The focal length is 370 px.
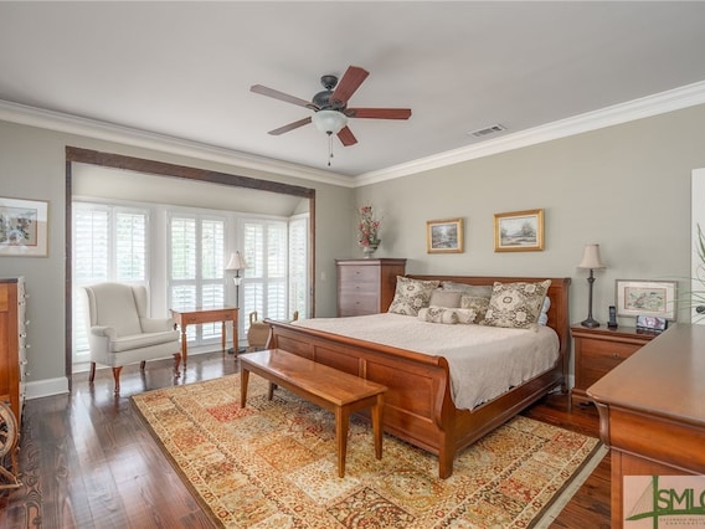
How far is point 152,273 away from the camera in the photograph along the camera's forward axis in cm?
520

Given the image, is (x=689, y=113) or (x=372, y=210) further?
(x=372, y=210)

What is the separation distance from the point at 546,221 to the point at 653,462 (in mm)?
3375

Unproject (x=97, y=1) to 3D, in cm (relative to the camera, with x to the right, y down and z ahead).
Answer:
(-144, -148, 208)

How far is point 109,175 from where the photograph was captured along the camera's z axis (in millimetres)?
4679

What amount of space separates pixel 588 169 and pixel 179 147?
4564 millimetres

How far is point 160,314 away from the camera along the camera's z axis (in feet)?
17.2

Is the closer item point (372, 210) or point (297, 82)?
point (297, 82)

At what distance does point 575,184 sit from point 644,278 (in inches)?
43.9

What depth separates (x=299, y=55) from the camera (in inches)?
102

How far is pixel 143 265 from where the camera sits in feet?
16.8

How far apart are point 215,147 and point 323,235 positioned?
204 cm

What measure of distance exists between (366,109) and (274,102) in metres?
1.13

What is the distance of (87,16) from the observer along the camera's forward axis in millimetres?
2207

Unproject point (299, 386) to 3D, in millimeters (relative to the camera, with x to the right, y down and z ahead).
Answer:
(-367, 851, 2548)

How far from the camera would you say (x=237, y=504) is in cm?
200

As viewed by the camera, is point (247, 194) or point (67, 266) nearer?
point (67, 266)

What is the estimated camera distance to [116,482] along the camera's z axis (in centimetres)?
222

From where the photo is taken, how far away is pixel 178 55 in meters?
2.60

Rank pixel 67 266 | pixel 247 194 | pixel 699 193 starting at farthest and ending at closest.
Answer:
1. pixel 247 194
2. pixel 67 266
3. pixel 699 193

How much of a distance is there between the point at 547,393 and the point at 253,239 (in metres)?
4.75

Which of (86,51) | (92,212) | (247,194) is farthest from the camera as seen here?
(247,194)

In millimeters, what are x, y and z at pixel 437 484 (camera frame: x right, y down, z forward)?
(504, 1306, 2168)
